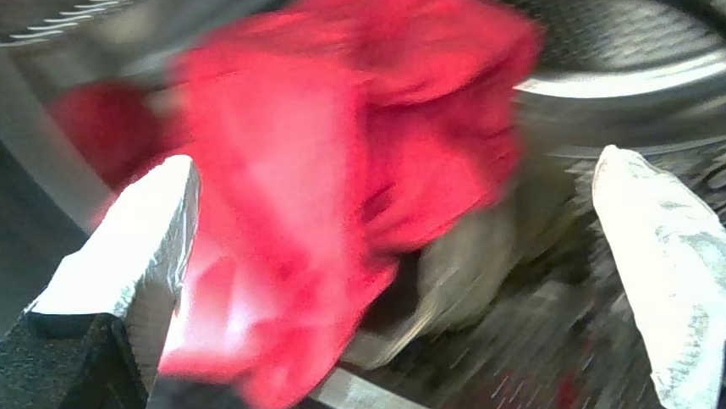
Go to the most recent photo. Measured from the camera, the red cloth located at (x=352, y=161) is 24.1 centimeters away.
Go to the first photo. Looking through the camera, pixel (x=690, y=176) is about 43.8 centimeters away.
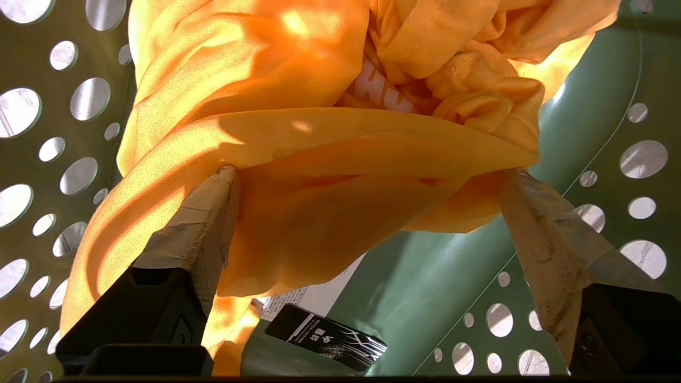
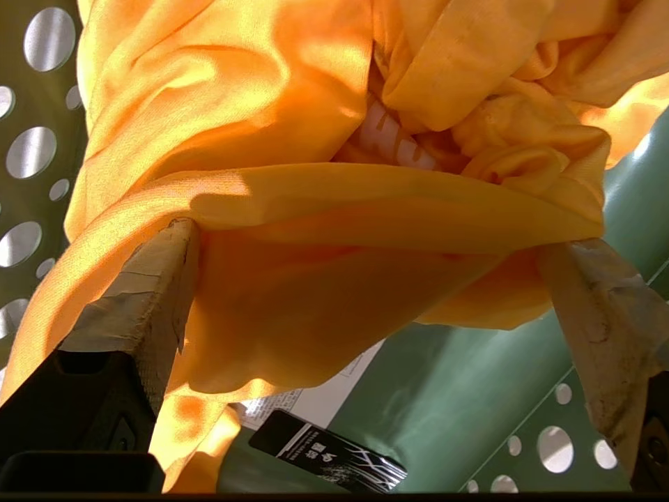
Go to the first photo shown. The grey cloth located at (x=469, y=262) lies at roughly 32.5 centimeters from the camera.
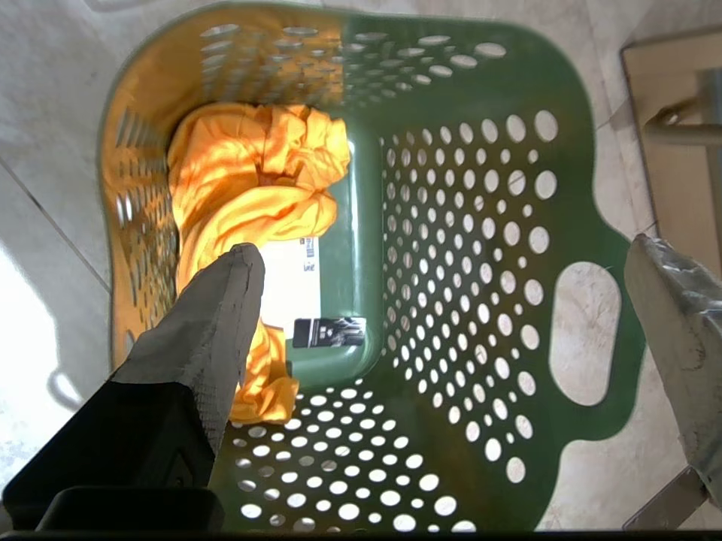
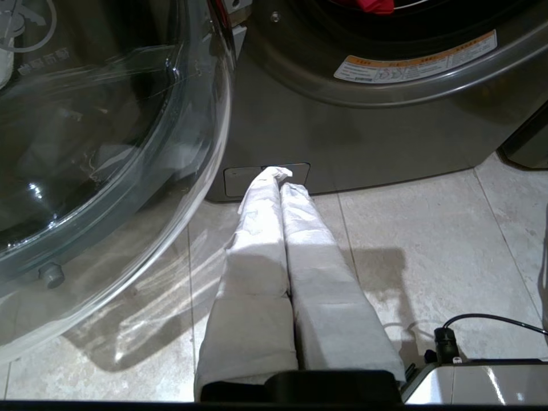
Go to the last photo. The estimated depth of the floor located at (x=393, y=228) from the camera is 83.7 centimeters.
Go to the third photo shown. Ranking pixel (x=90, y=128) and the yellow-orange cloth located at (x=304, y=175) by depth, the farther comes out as pixel (x=90, y=128).
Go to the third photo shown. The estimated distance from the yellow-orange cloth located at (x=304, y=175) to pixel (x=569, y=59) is 7.7 centimeters.
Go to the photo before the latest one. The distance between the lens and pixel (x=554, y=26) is 70.6 centimeters.
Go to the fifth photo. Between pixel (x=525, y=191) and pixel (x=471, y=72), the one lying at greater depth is pixel (x=525, y=191).
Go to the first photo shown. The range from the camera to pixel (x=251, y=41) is 27.5 centimeters.
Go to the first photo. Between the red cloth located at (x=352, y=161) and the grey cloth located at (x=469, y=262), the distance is 12.0 centimeters.
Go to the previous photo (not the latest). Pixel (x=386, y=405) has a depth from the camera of 58.8 centimeters.
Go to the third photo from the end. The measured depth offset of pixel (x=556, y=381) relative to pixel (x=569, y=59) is 10.0 centimeters.
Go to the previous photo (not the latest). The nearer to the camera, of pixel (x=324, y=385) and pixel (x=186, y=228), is pixel (x=186, y=228).
